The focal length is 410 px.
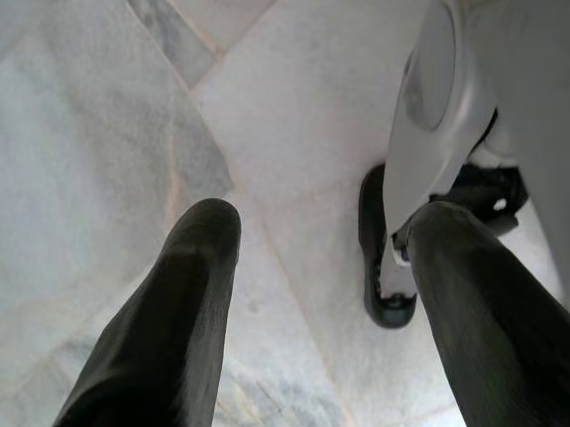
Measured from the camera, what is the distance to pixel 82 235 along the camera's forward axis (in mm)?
542

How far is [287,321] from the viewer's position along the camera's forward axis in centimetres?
52.7

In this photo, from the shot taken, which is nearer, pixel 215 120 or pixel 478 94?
pixel 478 94

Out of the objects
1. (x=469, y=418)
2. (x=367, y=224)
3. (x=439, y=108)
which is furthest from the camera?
(x=367, y=224)

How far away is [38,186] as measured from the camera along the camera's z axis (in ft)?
1.779

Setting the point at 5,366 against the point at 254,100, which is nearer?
the point at 254,100

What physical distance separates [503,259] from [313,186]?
434 mm

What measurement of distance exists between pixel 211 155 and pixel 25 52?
279 millimetres

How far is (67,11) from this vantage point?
514 mm

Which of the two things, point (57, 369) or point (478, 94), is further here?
point (57, 369)

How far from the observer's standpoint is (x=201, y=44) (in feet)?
1.634

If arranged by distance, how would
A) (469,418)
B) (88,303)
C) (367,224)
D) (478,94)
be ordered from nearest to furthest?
(469,418) → (478,94) → (367,224) → (88,303)

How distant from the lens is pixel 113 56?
20.22 inches

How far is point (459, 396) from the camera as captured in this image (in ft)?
0.268

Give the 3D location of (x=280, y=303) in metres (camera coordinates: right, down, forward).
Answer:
(-0.006, 0.117, 0.526)

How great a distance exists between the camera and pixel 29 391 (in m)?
0.571

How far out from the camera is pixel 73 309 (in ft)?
1.812

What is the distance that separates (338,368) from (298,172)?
0.854 ft

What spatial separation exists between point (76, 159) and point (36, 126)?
6.9cm

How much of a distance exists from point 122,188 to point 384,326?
1.231 feet

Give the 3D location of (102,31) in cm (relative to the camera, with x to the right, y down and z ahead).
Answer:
(-23.2, -23.2, 51.2)

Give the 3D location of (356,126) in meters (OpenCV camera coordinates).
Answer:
(0.087, -0.107, 0.489)
